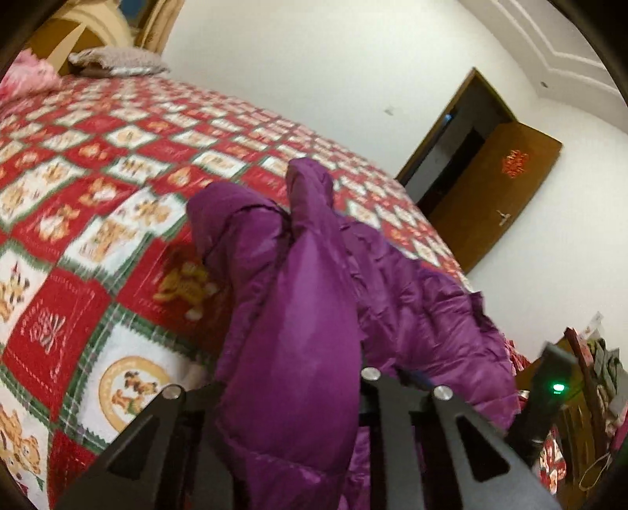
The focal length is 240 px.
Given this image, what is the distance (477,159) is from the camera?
6.744 ft

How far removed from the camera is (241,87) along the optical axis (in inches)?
61.54

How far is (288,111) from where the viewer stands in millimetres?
1746

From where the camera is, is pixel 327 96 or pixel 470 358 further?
pixel 327 96

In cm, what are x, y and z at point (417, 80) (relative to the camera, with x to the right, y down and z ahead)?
(97.8, -167.9, 149.8)

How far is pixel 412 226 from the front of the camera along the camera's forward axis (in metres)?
0.66

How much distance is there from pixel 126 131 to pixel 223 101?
689mm

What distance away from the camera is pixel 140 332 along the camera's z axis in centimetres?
13.1

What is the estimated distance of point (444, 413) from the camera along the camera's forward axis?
2.22 inches

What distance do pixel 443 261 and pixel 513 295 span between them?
1.57 m

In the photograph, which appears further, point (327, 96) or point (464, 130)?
point (464, 130)

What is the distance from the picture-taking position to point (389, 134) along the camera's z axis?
1883 mm

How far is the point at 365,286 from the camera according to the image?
0.22 m

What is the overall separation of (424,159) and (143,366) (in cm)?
428.7

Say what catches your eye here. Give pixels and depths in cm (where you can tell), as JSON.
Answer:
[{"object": "pink blanket", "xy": [24, 73]}, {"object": "brown door", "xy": [494, 195], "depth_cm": 177.3}, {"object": "jacket", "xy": [298, 313]}]

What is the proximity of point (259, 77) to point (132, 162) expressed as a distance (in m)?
1.93

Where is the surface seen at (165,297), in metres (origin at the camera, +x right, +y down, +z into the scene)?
(-0.111, 0.024, 0.163)

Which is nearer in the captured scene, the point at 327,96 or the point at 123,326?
the point at 123,326
